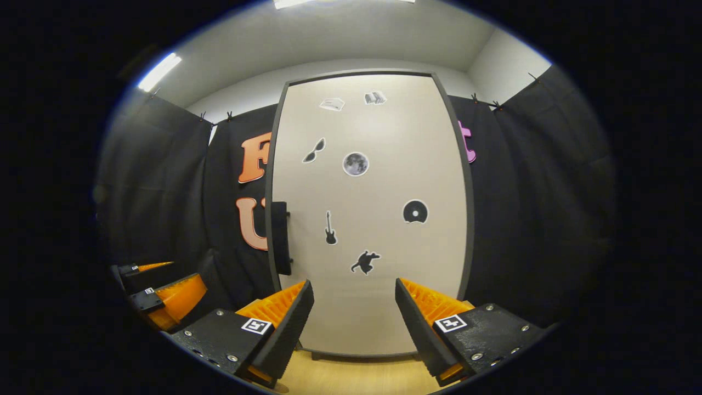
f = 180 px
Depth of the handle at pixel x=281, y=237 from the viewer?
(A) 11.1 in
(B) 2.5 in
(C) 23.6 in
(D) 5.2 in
A
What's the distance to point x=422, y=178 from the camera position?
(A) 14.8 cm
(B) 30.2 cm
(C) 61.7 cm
B
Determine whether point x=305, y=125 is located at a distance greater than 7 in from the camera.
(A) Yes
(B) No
A
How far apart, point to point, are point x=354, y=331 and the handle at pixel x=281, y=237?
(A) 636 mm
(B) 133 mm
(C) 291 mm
C
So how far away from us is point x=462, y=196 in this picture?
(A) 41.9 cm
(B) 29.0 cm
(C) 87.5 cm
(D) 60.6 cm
B
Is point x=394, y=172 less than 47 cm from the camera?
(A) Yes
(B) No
A
